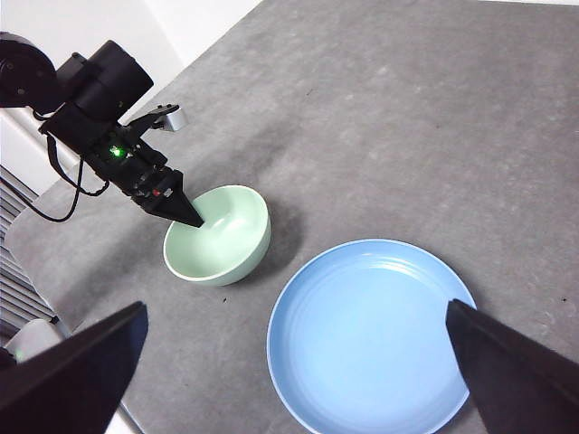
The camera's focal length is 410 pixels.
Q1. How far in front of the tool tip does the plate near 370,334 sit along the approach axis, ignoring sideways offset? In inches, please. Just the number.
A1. 8.7

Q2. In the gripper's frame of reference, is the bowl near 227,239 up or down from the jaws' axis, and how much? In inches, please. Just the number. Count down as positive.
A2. +5.6

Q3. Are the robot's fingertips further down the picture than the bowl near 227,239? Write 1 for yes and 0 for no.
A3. 1

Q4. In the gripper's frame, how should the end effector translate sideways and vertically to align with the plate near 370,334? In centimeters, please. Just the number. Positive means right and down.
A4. +7.0, +17.6

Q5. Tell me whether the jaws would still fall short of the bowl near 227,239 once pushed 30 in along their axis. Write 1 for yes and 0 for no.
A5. 0

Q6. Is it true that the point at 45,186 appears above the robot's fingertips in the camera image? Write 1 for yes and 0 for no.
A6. 1

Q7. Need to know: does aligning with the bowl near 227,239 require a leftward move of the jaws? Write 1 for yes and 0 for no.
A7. 1

